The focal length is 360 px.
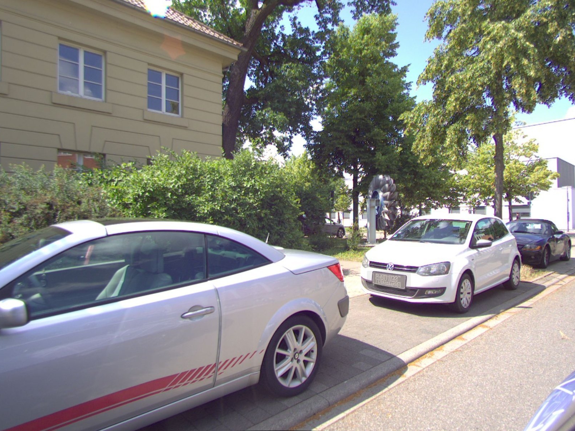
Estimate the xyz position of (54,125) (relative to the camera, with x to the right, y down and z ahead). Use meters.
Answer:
(-6.68, -2.50, 10.08)

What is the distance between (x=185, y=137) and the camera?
12824 mm

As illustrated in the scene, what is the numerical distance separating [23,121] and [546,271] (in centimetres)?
1418

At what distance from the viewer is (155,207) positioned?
7016mm

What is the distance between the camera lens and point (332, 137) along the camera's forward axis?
18146 mm

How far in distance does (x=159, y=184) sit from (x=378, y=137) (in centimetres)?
1402

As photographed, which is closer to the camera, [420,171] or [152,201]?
[152,201]

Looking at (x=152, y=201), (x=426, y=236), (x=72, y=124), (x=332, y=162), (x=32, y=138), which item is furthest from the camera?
(x=332, y=162)

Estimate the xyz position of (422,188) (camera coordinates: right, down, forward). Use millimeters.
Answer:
(6736, -1291, 17906)

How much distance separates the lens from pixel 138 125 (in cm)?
1170

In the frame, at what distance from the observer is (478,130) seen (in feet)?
28.4

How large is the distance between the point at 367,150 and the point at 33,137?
16.8 m

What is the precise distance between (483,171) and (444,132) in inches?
736

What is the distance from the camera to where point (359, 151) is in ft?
65.2

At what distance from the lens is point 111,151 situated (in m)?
11.1

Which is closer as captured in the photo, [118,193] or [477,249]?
[477,249]

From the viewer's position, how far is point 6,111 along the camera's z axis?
9.32 meters

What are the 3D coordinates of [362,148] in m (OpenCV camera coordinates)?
(4.00, -3.43, 19.06)

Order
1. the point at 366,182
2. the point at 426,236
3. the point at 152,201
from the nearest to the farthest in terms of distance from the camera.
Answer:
the point at 426,236
the point at 152,201
the point at 366,182

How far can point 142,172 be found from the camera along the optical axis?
7.44 meters

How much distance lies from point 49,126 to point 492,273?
1144 centimetres

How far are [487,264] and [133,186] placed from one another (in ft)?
21.9
